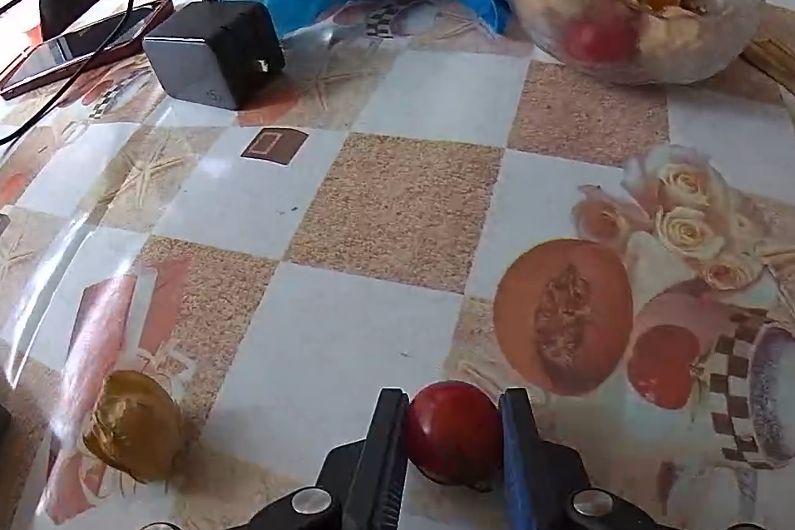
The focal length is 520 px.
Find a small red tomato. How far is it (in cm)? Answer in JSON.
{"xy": [453, 433], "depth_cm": 10.9}
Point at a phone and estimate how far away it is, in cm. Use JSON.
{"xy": [83, 46], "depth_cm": 29.1}
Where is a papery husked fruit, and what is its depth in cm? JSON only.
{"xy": [133, 437], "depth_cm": 11.1}
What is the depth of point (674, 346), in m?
0.140
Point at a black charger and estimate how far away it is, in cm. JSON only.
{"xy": [216, 50], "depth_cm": 19.4}
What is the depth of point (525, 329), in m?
0.146
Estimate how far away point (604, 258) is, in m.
0.159
